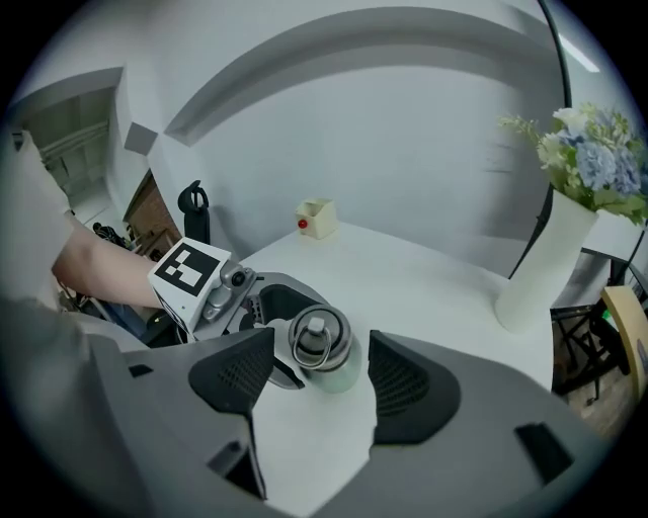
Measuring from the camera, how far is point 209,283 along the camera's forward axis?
0.430 ft

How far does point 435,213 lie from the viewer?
0.577m

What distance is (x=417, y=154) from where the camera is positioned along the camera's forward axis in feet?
1.521

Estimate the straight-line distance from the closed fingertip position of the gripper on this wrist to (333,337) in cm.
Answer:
1.9

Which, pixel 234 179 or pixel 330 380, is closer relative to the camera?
pixel 330 380

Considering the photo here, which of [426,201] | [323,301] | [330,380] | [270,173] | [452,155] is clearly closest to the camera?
[330,380]

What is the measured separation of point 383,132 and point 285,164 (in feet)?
1.471

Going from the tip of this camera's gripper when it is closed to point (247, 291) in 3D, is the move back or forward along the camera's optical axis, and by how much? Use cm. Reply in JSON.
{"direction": "forward", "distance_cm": 6.5}

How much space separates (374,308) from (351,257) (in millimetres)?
163

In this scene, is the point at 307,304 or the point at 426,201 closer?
the point at 307,304

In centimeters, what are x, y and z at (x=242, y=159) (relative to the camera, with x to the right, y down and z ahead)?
(-43.7, -52.9, 67.7)

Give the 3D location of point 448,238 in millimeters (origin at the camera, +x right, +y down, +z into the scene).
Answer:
(597, -96, 619)

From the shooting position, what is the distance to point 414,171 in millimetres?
507

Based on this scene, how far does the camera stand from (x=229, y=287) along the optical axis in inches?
5.95

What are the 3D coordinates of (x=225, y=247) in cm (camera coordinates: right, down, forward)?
(-86.3, -9.3, 119.6)

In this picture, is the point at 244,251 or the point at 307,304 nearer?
the point at 307,304

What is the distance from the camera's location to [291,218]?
0.831 meters

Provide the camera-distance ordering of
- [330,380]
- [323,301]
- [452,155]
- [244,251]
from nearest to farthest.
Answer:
[330,380]
[323,301]
[452,155]
[244,251]

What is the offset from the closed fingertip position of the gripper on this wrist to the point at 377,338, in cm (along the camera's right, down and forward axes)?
(3.6, -0.8, -2.9)

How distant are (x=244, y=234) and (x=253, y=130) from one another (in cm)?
69.0

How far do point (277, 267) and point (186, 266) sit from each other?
0.980ft

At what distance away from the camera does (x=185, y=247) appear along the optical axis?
139 mm

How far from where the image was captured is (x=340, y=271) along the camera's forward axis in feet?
1.219

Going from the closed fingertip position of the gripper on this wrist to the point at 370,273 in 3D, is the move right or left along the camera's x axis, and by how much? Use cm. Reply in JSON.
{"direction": "right", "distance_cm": 11.4}

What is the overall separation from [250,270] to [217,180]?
100.6 centimetres

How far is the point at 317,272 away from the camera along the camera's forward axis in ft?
1.259

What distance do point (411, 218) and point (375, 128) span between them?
403mm
